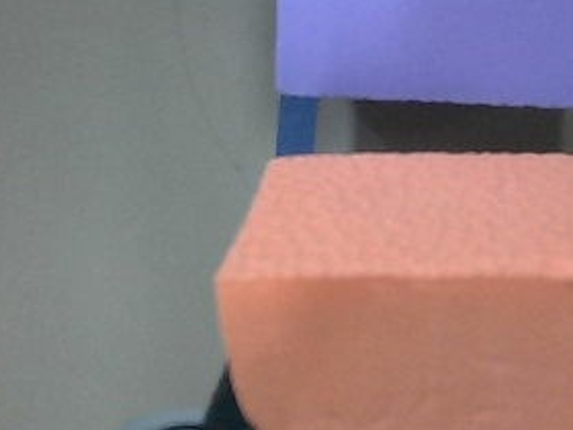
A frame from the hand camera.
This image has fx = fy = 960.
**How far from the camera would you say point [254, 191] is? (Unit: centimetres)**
25.5 cm.

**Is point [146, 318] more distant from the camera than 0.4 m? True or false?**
False.

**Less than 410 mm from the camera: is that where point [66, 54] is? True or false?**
True.

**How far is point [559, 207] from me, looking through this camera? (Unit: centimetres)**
12.6 cm.

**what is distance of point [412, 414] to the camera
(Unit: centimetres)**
11.4 cm.

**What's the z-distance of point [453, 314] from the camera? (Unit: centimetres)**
11.0 cm.

